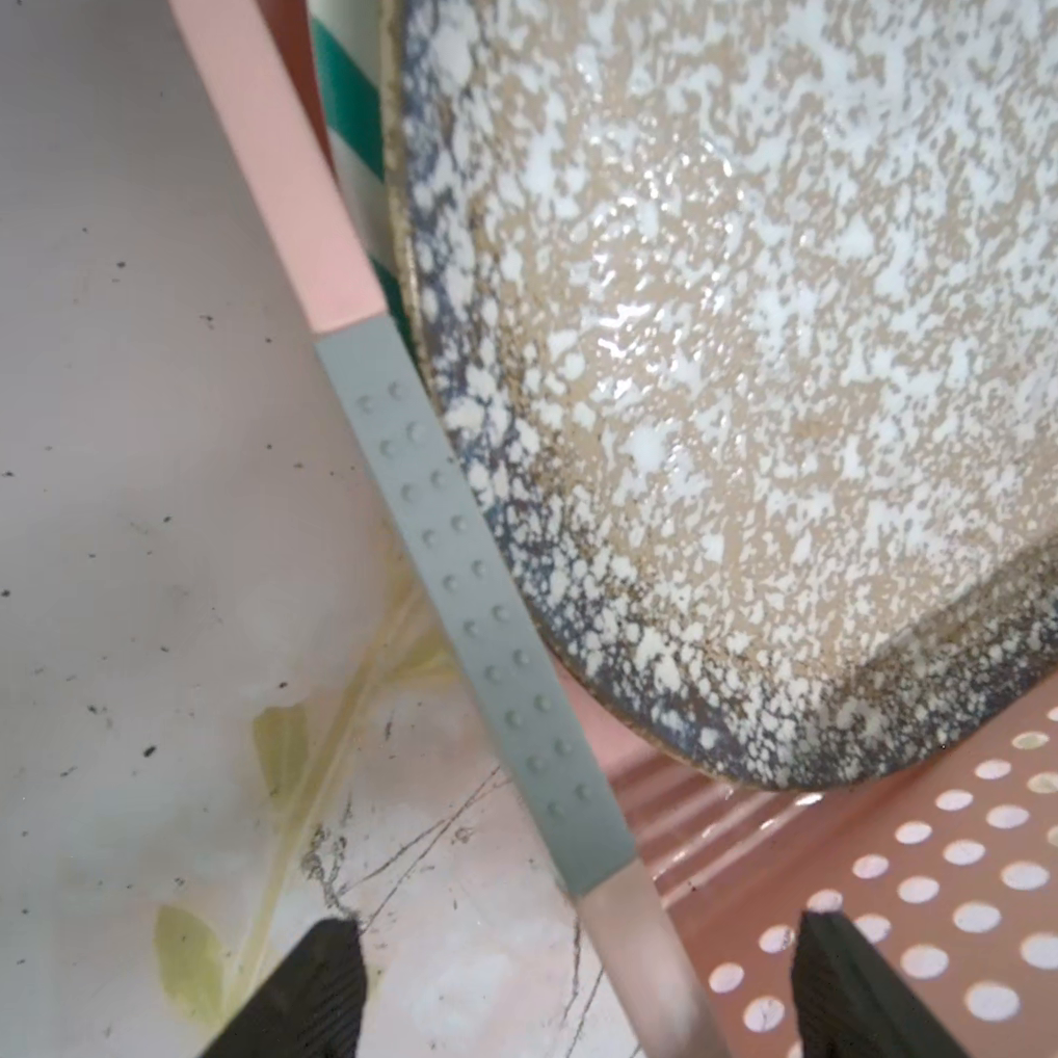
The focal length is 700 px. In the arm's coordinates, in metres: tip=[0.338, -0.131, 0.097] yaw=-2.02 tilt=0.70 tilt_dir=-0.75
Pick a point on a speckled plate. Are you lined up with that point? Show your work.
Speckled plate: pixel (837, 332)
Where the gripper would land, going straight down: (580, 956)
Offset right in the picture ≈ 0.066 m
Offset up in the picture ≈ 0.107 m
Picture right, in the arm's axes = (cos(yaw), sin(yaw)) = (cos(-2.02), sin(-2.02)) = (-0.434, -0.901)
Picture up, in the arm's axes = (-sin(yaw), cos(yaw)) = (0.901, -0.434)
Move = offset right × picture right + offset up × picture up = 0.066 × (-0.434, -0.901) + 0.107 × (0.901, -0.434) = (0.068, -0.106) m
Target = tip + move = (0.338, -0.131) + (0.068, -0.106) = (0.406, -0.237) m
Distance to move = √(0.068² + (-0.106)²) = 0.126 m
Lined up (within 0.02 m)? 0.126 ≥ 0.02, so no
